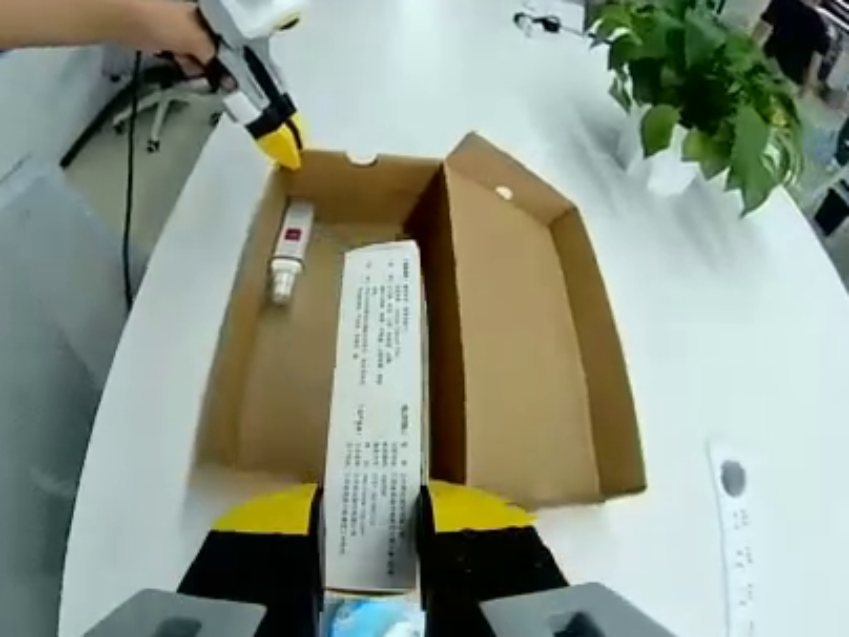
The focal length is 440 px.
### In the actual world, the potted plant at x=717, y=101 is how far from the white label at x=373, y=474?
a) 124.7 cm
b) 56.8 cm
b

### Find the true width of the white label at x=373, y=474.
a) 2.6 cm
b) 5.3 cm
a

